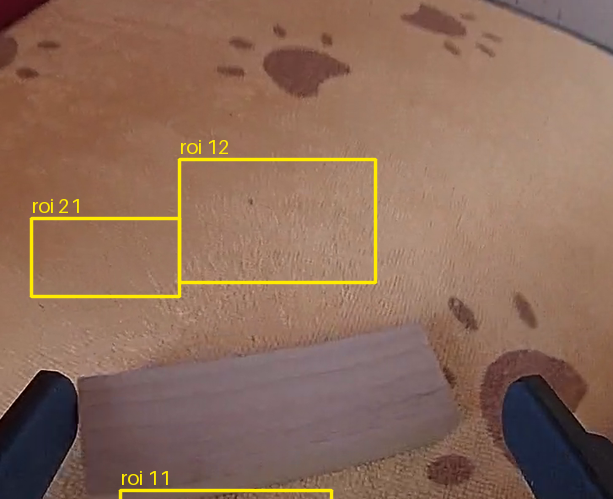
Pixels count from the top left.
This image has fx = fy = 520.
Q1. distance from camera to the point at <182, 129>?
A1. 190 mm

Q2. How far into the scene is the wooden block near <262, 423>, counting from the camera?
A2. 111 mm

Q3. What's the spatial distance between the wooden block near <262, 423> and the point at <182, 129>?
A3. 121 mm

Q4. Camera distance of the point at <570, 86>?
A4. 266 mm

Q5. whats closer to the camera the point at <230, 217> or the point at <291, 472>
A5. The point at <291, 472>

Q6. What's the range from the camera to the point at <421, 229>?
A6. 176 mm

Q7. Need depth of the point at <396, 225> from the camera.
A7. 174 mm

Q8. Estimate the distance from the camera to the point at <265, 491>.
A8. 114 mm

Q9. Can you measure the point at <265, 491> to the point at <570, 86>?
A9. 271 mm

